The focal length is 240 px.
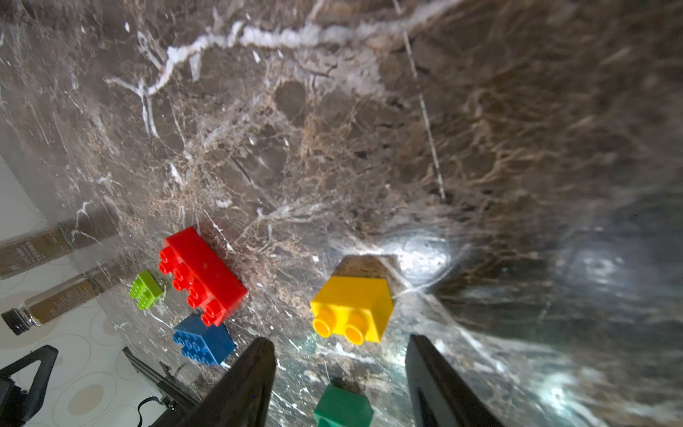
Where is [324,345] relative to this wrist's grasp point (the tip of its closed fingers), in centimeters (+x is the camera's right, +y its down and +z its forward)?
(-1.1, 2.9, 5.9)

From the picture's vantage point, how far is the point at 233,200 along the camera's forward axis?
14.3 centimetres

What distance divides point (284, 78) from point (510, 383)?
147 millimetres

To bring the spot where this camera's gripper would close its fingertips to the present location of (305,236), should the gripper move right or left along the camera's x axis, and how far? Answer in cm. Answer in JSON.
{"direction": "left", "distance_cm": 1.9}

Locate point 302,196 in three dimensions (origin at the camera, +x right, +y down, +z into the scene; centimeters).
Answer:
(-1.8, -0.7, 11.4)

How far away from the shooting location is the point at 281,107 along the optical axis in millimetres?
101

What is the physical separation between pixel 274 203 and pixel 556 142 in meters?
0.11

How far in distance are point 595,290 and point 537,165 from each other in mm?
40

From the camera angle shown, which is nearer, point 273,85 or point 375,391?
point 273,85

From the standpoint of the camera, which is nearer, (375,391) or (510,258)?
(510,258)

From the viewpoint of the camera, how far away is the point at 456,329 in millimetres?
100

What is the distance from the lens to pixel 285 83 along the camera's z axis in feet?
0.32

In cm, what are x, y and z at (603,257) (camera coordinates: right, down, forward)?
(7.4, 1.2, 6.7)

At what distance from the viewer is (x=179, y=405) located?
44.3cm

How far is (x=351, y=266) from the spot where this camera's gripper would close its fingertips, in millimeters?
34

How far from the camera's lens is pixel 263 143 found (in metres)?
0.11

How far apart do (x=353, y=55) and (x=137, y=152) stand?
0.19m

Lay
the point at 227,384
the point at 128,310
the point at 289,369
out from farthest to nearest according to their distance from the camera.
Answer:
the point at 128,310 > the point at 289,369 > the point at 227,384

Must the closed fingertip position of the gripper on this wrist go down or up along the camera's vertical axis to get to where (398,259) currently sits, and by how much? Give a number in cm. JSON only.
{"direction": "up", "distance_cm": 3.2}

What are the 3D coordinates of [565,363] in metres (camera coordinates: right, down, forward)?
(0.079, 0.049, 0.084)

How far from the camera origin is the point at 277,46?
9.2 centimetres

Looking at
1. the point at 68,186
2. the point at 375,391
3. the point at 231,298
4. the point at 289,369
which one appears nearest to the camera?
the point at 375,391

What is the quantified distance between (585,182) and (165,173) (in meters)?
0.22

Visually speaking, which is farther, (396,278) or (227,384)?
(396,278)

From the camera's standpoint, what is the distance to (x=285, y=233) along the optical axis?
0.428 feet

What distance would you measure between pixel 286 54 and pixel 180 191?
0.424 feet

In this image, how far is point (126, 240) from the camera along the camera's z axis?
0.27 meters
